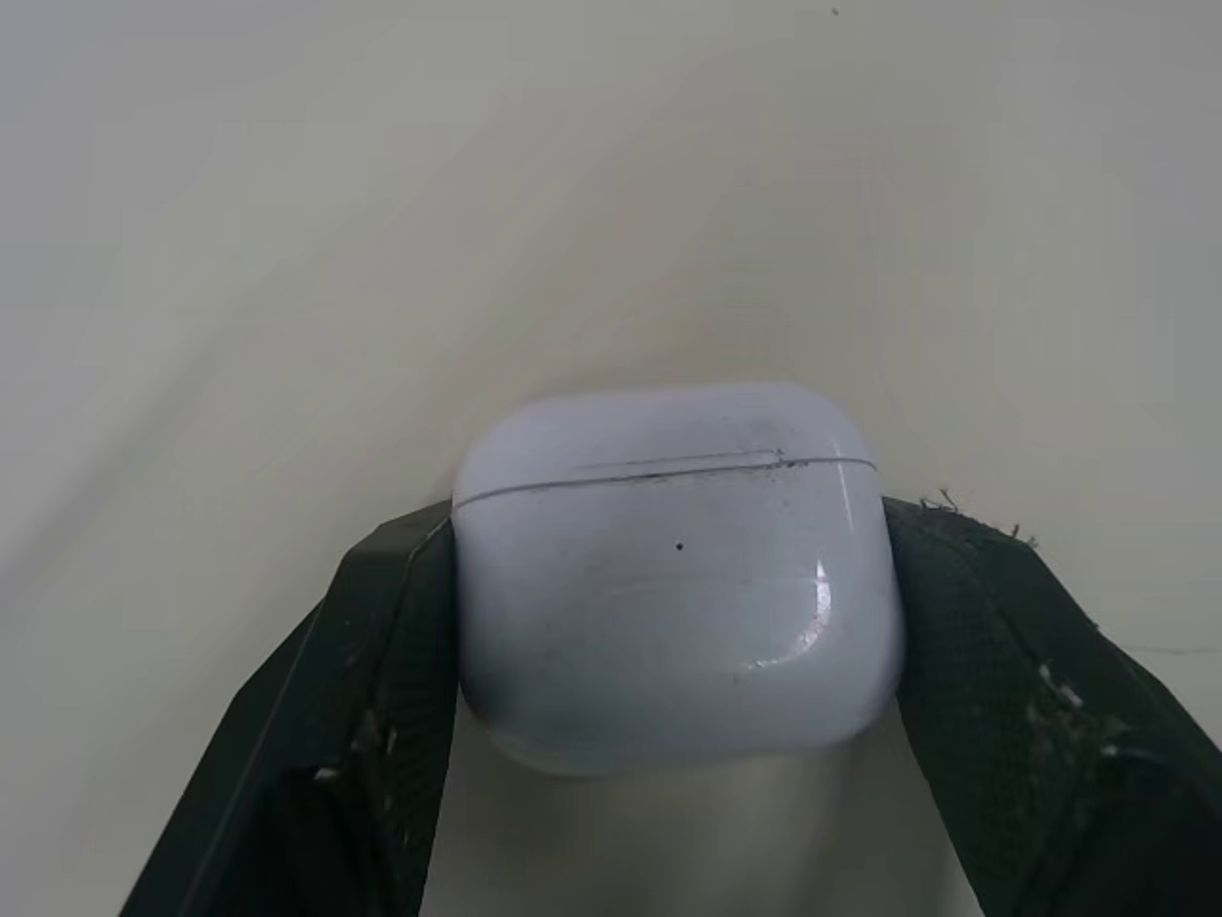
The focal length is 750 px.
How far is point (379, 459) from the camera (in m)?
0.103
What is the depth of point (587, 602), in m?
0.077
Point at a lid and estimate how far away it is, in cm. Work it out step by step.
Location: (711, 428)
Edge pixels: (469, 455), (847, 417)
Span in pixels = sqrt((847 - 469)**2 + (455 - 417)**2) = 380 px
Real span ~ 4.3 cm
Depth = focal length * real span / span in pixels = 750 * 4.3 / 380 = 8.5 cm
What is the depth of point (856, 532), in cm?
8.1
